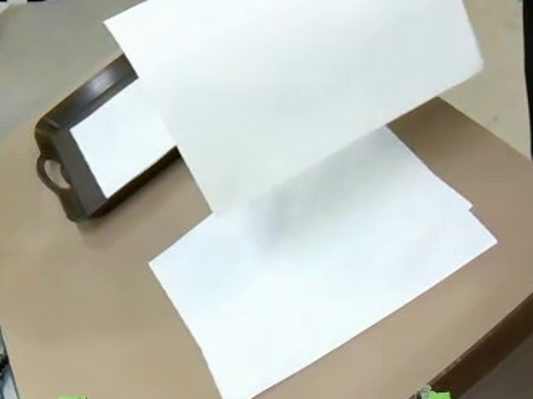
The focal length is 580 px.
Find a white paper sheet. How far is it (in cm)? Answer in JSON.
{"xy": [273, 281], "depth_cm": 58.9}
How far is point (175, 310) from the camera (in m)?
0.619
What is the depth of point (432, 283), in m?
0.516
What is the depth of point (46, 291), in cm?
72.1
